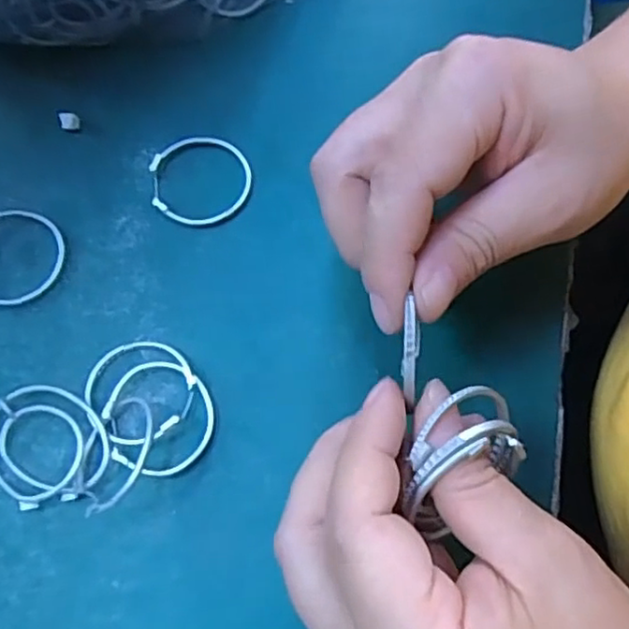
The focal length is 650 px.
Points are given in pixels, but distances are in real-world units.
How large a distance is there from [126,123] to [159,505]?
6.28 inches

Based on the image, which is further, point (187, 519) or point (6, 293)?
point (6, 293)

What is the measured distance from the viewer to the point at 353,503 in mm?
152

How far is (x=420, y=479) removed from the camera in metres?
0.169

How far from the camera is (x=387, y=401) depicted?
0.563 feet

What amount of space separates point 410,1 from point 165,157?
0.133 m

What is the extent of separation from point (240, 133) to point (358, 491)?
17.5 centimetres

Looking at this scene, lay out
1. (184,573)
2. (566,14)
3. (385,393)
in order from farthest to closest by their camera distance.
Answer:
(566,14), (184,573), (385,393)

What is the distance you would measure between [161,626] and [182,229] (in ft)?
0.478

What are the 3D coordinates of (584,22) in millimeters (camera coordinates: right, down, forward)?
(120, -130, 282)

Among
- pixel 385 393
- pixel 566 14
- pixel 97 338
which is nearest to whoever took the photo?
pixel 385 393

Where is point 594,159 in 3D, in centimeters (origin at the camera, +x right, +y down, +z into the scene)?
(8.0, -4.4, 18.1)

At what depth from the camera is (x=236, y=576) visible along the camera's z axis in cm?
22.5

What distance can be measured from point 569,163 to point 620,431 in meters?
0.128

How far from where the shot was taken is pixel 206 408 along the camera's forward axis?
0.788ft

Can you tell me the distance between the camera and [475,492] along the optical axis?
165mm

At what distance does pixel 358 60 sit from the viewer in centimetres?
28.8

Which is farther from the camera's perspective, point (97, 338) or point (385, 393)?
point (97, 338)

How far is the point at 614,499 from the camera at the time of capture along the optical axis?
256mm

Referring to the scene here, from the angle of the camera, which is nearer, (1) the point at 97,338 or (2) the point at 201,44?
(1) the point at 97,338

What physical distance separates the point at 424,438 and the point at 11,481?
15.4 cm

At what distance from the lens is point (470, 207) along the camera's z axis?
0.187 metres

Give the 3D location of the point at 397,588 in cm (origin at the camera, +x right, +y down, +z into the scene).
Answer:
(1.8, 5.9, 14.0)
